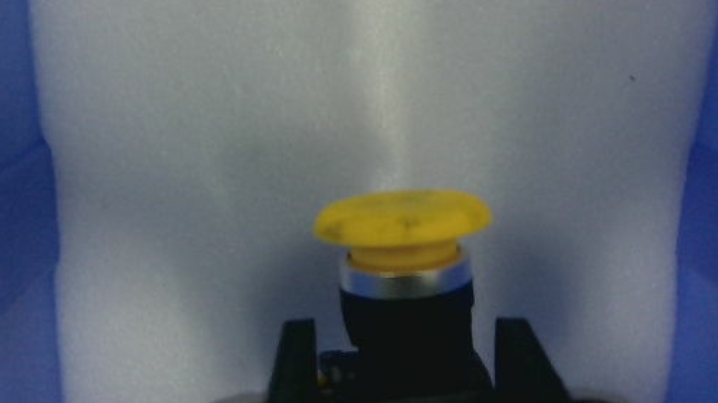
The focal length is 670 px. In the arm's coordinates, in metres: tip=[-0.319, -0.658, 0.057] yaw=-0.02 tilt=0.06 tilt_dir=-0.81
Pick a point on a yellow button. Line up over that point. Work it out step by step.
Yellow button: pixel (392, 231)
Going straight down, the gripper lands at: (404, 357)
Offset right in the picture ≈ -0.003 m
Offset up in the picture ≈ 0.033 m
Picture right, in the arm's axes = (cos(yaw), sin(yaw)) = (cos(-0.02), sin(-0.02)) = (1.000, -0.020)
Picture up, in the arm's axes = (-sin(yaw), cos(yaw)) = (0.020, 1.000)
Move = offset right × picture right + offset up × picture up = -0.003 × (1.000, -0.020) + 0.033 × (0.020, 1.000) = (-0.002, 0.033) m
Target = tip + move = (-0.319, -0.658) + (-0.002, 0.033) = (-0.321, -0.625) m
Distance to move = √((-0.002)² + 0.033²) = 0.033 m
Lined up before the move (within 0.02 m)? 0.033 ≥ 0.02, so no
